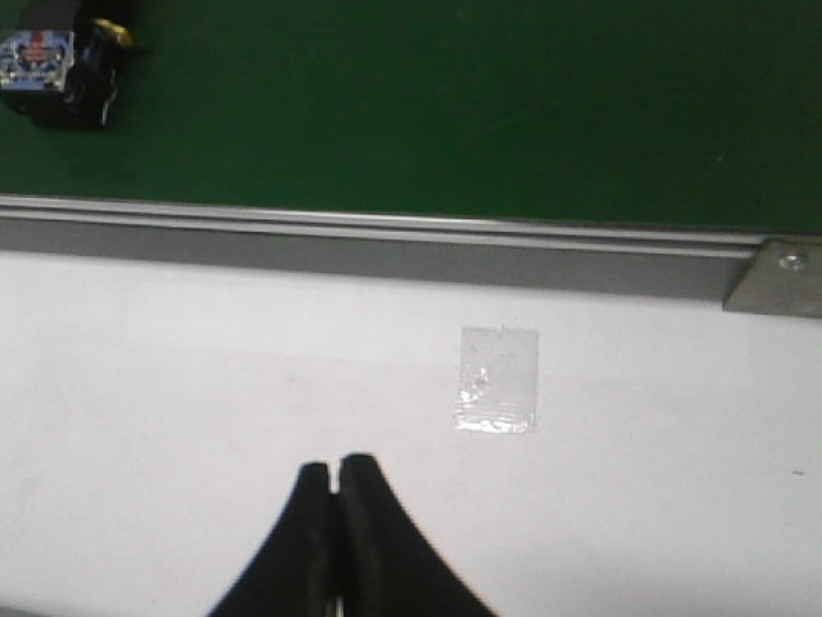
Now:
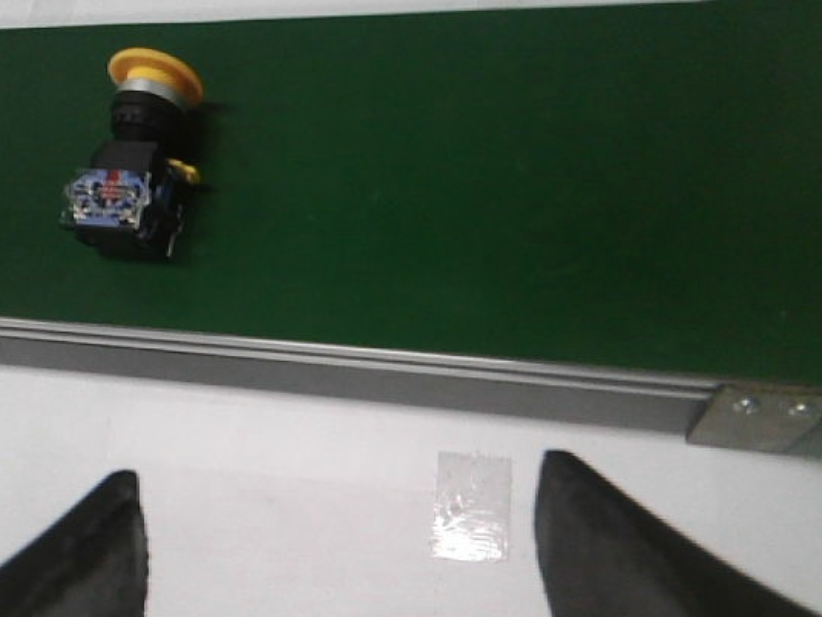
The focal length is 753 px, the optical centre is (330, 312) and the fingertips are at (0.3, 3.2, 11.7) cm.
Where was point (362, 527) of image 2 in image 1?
[385, 402]
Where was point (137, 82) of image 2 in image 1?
out of view
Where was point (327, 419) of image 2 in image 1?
[345, 296]
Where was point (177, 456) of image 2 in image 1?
[195, 338]
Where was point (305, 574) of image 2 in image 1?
[330, 449]
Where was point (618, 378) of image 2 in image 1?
[655, 237]
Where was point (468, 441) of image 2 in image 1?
[492, 315]
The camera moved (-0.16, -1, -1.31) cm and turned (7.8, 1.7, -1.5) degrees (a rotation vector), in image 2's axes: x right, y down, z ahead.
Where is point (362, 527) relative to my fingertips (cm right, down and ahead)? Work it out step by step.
Match in image 1: (385, 402)
Lens distortion: small, but there's too little parallax to triangulate reliably
Depth: about 31.9 cm
Right of the camera = (x - centre x) * depth / focal length = (362 - 330) * 31.9 / 753 = 1.4 cm
Down from the camera = (y - centre y) * depth / focal length = (527 - 312) * 31.9 / 753 = 9.1 cm
Offset = (right, down, depth) - fingertips = (1.4, 9.1, 31.9) - (0.3, 3.2, 11.7) = (1.1, 5.9, 20.2) cm
Is that point where the fingertips would close? no
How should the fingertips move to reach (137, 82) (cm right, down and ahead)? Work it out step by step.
Match in image 1: out of view, so can't triangulate
Depth: about 30.3 cm
Right of the camera = (x - centre x) * depth / focal length = (137 - 330) * 30.3 / 753 = -7.8 cm
Down from the camera = (y - centre y) * depth / focal length = (82 - 312) * 30.3 / 753 = -9.3 cm
Offset = (right, down, depth) - fingertips = (-7.8, -9.3, 30.3) - (0.3, 3.2, 11.7) = (-8.1, -12.5, 18.6) cm
Is that point where the fingertips would close? no
